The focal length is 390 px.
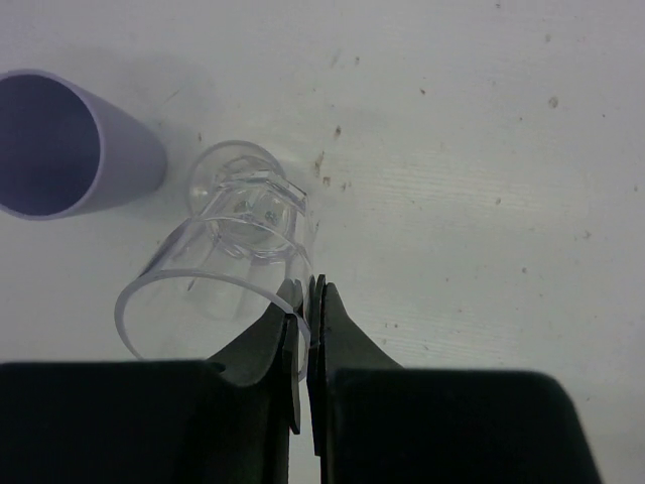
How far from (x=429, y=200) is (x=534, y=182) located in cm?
8.1

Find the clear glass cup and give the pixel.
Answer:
[237,252]

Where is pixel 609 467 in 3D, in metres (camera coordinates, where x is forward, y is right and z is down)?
(0.328, 0.236, 0.187)

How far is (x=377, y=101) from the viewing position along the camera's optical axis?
0.972 feet

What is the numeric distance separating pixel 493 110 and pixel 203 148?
22.4cm

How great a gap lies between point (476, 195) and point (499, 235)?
3.7 cm

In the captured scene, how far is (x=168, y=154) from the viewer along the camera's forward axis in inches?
12.06

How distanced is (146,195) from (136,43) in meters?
0.12

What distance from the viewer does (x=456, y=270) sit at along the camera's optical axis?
311mm

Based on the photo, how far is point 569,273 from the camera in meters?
0.31

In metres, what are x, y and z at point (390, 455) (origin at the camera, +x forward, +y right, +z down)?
(0.039, 0.006, 0.021)

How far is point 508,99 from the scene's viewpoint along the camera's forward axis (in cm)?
29.3

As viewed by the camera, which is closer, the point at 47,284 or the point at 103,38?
the point at 103,38

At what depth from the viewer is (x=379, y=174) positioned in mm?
303

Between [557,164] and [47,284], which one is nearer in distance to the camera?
[557,164]

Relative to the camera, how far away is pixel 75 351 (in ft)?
1.08

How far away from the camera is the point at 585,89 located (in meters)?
0.29

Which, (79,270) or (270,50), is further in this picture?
(79,270)
